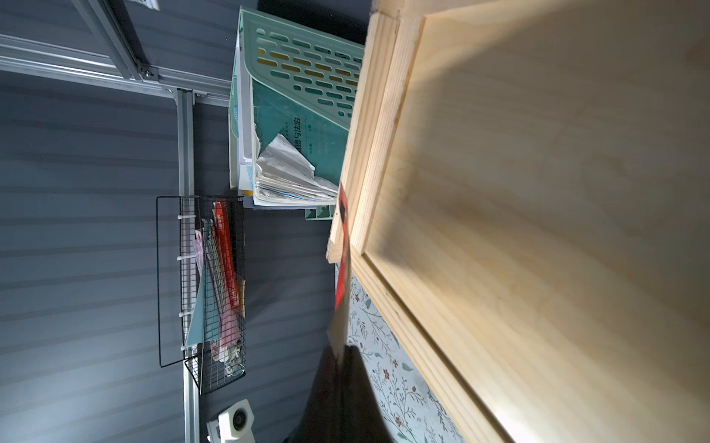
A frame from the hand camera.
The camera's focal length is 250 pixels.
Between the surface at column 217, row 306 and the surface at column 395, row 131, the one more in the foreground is the surface at column 395, row 131.
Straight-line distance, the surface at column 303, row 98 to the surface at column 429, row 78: 0.249 m.
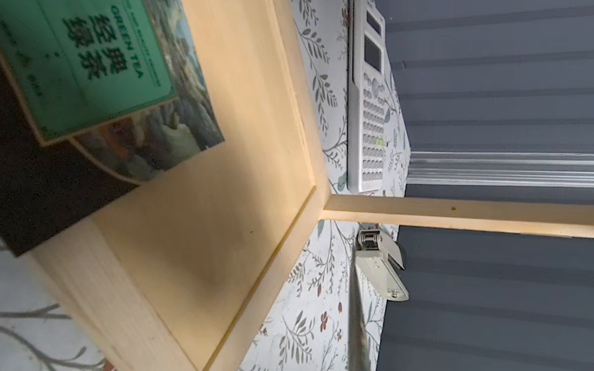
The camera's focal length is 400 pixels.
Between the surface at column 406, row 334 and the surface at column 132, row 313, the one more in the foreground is the surface at column 132, row 313.
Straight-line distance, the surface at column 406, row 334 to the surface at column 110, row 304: 0.519 m.
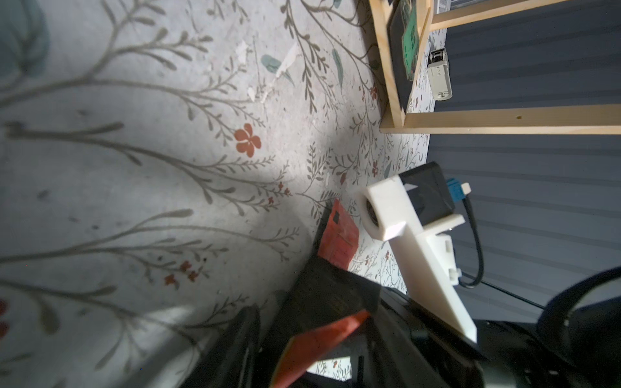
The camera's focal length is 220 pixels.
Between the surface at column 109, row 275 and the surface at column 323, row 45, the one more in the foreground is the surface at column 109, row 275.
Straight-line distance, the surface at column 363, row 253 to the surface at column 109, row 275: 0.230 m.
